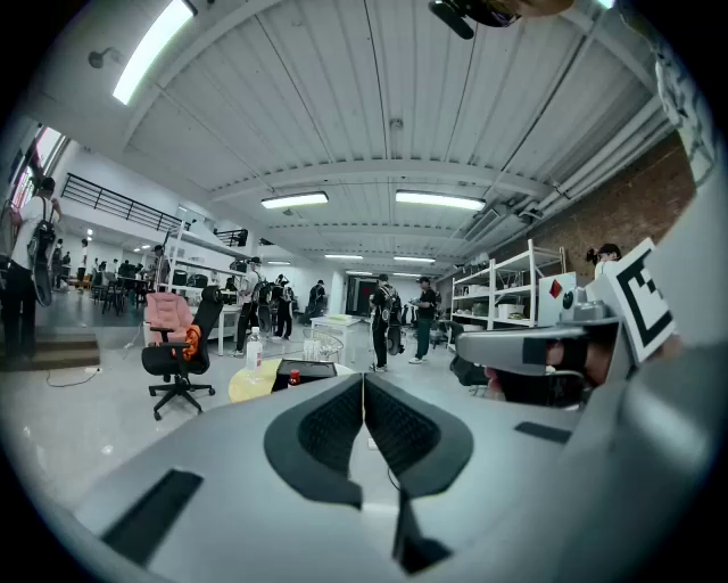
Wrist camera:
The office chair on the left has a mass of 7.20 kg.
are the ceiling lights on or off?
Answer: on
Could you work out the distance between the box at pixel x=304, y=372 and the spot at x=275, y=162? In m, please. Number only.
Answer: 2.68
Of the two, the box at pixel x=304, y=372 and the spot at x=322, y=212, which is closest to the camera?
Answer: box at pixel x=304, y=372
What's the camera depth reading for the spot at x=309, y=271? In m, please. Number only.
Answer: 4.97
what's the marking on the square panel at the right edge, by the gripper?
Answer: It has a thick black blocky marker pattern on a white background.
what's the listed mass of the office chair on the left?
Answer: The office chair's listed mass is 7.20 kg.
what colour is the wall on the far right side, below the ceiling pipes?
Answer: reddish brown
